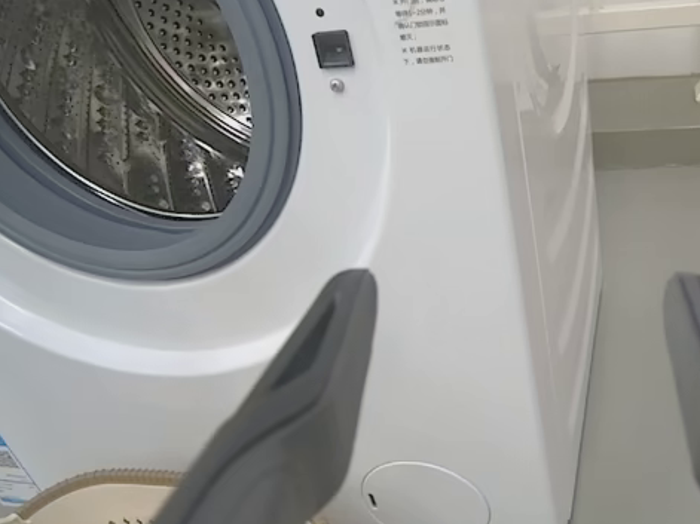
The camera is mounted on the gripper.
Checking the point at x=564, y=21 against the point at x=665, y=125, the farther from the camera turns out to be the point at x=665, y=125.
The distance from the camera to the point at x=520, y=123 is 43cm.
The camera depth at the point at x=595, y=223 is 81cm.
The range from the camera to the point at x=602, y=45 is 116cm.
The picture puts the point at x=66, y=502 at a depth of 65cm.
